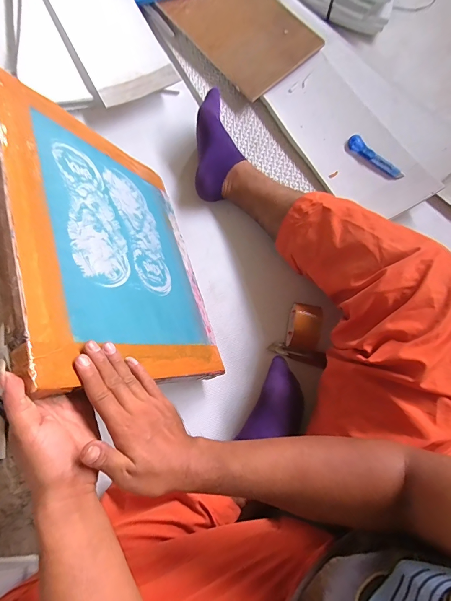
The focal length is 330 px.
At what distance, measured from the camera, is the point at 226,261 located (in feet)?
2.31

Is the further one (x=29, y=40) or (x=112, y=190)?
(x=29, y=40)

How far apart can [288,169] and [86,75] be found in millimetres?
519

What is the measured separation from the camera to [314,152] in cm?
75.0

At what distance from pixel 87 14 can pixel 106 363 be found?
0.91 m

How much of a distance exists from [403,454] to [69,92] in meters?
0.94

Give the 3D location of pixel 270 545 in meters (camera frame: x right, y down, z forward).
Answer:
(0.059, 0.323, 0.441)

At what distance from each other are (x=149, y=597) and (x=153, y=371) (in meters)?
0.26

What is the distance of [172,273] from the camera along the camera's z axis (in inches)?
23.64

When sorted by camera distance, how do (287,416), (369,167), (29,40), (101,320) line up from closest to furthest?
(101,320), (287,416), (369,167), (29,40)

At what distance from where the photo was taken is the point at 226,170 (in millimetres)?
710

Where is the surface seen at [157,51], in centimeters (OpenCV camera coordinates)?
(-16.0, -58.6, 78.6)

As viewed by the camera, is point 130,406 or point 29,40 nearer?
point 130,406

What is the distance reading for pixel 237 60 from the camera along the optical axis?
79.1cm

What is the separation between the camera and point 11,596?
414 mm

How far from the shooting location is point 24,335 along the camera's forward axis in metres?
0.32

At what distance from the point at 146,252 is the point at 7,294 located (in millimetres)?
246

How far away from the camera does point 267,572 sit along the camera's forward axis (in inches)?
16.37

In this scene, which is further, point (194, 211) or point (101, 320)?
point (194, 211)

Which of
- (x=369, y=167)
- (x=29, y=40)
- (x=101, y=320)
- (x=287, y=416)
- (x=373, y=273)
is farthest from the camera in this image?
(x=29, y=40)

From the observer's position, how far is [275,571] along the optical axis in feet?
1.36

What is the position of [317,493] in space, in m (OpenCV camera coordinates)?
(0.094, 0.198, 0.343)

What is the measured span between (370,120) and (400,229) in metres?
0.34
